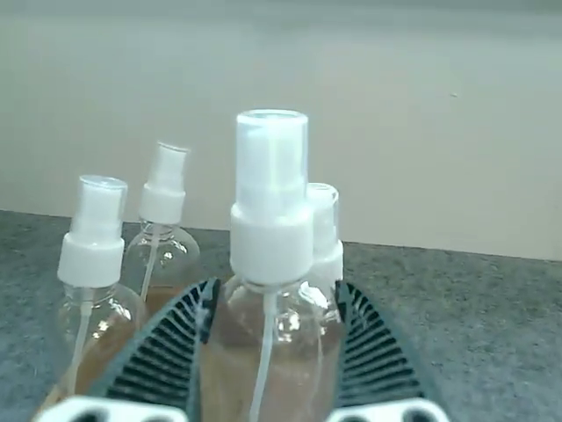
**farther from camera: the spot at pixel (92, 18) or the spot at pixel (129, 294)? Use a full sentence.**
Depth comparison of the spot at pixel (92, 18) and the spot at pixel (129, 294): the farther is the spot at pixel (92, 18).

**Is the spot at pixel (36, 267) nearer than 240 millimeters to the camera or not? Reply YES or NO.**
NO.

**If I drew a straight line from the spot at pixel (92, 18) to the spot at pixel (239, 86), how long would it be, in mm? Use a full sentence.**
Measured in 3D, the distance from the spot at pixel (92, 18) to the spot at pixel (239, 86) is 144 millimeters.

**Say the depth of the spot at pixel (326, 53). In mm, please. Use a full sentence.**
The camera is separated from the spot at pixel (326, 53) by 351 millimeters.

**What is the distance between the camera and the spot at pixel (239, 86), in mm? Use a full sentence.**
The estimated depth of the spot at pixel (239, 86) from the camera is 371 millimeters.

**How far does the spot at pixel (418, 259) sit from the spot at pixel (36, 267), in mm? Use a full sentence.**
As the crow flies, the spot at pixel (36, 267) to the spot at pixel (418, 259) is 351 millimeters.

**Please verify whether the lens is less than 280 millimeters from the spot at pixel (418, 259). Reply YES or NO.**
NO.

